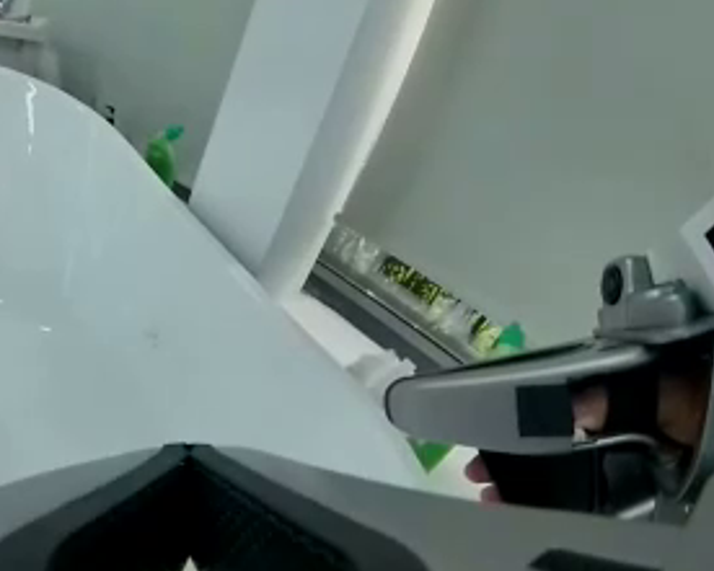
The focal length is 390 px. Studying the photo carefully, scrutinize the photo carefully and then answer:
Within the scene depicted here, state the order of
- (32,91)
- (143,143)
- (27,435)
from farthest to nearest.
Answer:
1. (143,143)
2. (32,91)
3. (27,435)

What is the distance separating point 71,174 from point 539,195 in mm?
892

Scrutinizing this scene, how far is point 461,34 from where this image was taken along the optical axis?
601 mm

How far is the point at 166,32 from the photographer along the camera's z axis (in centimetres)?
82.2

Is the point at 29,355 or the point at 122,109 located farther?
the point at 122,109

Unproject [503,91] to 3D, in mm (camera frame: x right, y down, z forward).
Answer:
(241, -285, 600)

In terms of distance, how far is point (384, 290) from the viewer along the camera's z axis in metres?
1.001

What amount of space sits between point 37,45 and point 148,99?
432 millimetres

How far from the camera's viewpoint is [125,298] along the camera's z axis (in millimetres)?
637

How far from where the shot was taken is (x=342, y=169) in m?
0.672

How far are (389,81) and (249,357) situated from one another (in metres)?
0.499

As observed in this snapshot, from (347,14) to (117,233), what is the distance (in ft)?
1.812

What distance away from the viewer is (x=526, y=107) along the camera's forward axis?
59.3 cm

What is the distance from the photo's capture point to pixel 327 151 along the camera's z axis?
597 millimetres

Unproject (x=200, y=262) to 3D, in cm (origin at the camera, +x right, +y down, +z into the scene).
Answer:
(-23.3, -3.5, 56.5)

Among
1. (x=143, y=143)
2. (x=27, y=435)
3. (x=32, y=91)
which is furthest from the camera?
(x=143, y=143)

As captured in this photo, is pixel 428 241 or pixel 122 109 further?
pixel 122 109

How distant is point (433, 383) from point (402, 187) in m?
0.556

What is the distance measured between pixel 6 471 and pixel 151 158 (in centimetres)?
70.6

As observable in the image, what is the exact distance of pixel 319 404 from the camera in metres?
0.489

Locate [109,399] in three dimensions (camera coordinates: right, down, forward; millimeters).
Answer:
(-460, 239, 645)

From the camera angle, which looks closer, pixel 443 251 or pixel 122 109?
pixel 443 251

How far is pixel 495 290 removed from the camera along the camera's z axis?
25.85 inches
